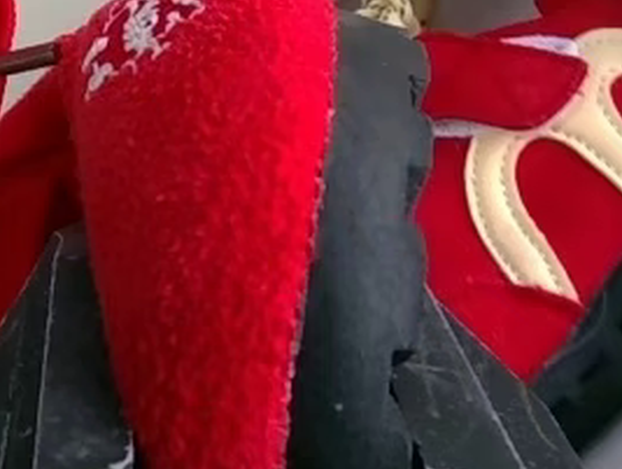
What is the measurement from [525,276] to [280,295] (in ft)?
0.376

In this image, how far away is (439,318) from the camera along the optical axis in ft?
0.255

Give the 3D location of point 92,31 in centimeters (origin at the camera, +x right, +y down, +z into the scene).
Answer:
(-1.9, -1.8, 7.8)

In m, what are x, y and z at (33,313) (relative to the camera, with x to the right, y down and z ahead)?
(-0.022, 0.006, 0.071)

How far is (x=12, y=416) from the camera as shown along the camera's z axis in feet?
0.204

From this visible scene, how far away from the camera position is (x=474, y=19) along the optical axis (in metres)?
0.250

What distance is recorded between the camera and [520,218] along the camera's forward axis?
173 millimetres

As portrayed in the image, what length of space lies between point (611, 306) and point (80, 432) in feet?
0.454

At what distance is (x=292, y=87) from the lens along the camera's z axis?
0.216 feet

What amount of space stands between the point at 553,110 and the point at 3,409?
0.140 m

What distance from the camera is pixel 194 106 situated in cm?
6.6

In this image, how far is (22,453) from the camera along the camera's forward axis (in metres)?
0.059

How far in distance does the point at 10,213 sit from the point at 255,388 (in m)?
0.062

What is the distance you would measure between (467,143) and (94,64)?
4.53 inches

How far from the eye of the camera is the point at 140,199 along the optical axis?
6.5cm

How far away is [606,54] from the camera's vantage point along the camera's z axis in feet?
0.624

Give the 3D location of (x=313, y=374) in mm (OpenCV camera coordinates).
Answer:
(0, 10, 66)
